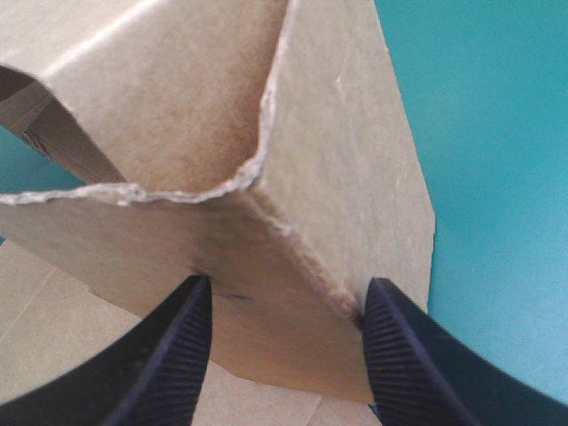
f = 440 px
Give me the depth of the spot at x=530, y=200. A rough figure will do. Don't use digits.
twenty-three centimetres
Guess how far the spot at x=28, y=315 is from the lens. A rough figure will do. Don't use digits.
thirty-eight centimetres
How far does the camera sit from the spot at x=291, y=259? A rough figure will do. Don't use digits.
ten centimetres
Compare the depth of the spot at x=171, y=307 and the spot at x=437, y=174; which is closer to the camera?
the spot at x=171, y=307
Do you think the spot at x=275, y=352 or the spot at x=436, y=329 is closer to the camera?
the spot at x=436, y=329
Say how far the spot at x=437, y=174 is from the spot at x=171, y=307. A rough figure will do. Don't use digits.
twenty-one centimetres
